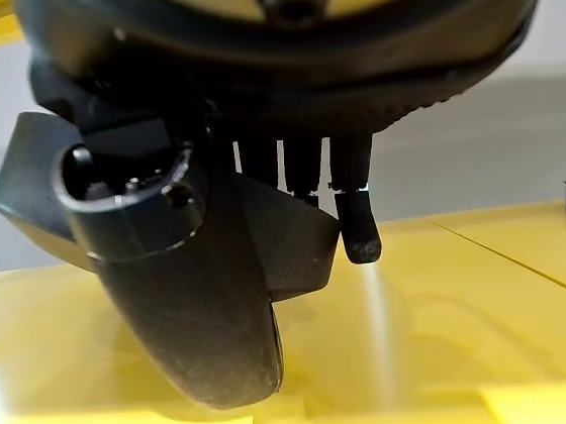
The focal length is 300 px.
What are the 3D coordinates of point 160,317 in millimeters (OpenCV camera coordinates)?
(-25, 21, 60)

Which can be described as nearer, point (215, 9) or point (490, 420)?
point (215, 9)

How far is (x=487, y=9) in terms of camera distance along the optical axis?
0.047 meters

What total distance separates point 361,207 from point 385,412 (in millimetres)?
87

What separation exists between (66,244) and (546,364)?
19.3cm

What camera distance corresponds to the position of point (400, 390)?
135mm

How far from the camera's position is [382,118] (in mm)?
71

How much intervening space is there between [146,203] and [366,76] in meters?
0.043

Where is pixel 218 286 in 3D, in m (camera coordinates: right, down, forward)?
(-0.013, 0.015, 0.061)

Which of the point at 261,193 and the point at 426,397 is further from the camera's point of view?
the point at 426,397

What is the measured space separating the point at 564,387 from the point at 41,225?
192 mm

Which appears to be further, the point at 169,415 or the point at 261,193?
the point at 169,415

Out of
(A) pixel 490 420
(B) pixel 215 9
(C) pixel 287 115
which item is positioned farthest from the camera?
(A) pixel 490 420

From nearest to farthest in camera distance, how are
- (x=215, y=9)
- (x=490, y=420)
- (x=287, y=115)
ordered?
(x=215, y=9), (x=287, y=115), (x=490, y=420)

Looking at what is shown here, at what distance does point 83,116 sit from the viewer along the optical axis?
2.13 inches

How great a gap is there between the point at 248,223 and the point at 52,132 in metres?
0.045

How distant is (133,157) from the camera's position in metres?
0.056

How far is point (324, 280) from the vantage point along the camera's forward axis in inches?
3.90

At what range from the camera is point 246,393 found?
77mm

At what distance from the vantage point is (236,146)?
0.129 m

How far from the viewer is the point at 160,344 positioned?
6.4 cm

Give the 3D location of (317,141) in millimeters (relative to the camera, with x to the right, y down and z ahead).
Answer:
(15, -30, 134)
